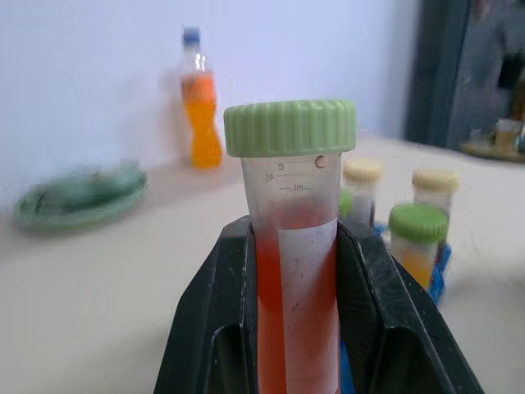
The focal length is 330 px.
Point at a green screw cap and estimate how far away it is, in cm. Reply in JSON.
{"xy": [281, 129], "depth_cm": 7.3}
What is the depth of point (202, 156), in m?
0.65
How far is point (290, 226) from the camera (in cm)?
8.1
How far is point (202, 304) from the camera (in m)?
0.06
